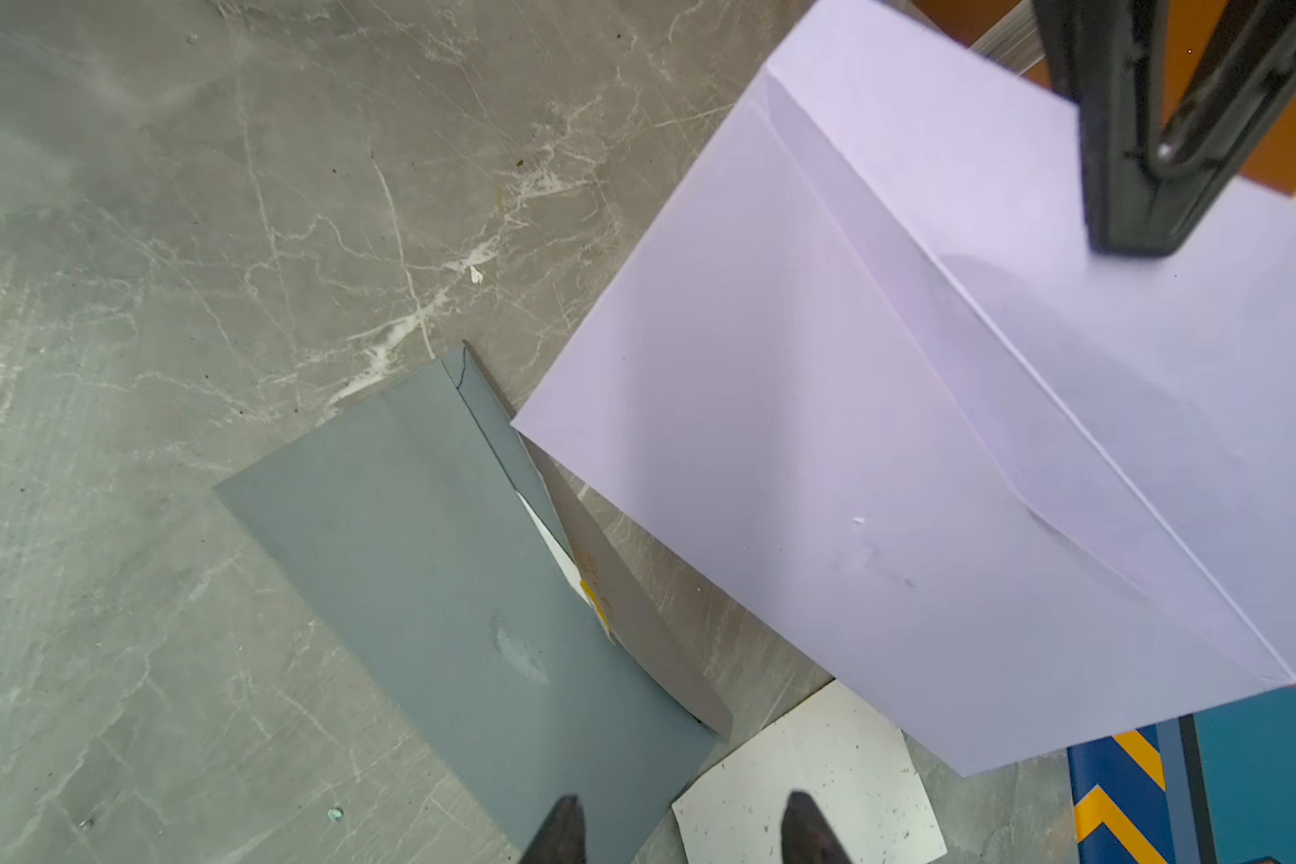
Suppose a pointer is wrongly resting on the grey envelope seen at 433,548 instead of the lavender envelope seen at 946,397. To fix it, should it slide left or right in the picture? Right.
If someone looked at this image through the back of the sheet, on which side of the lavender envelope seen at 946,397 would they see the grey envelope seen at 433,548, left or right? Right.
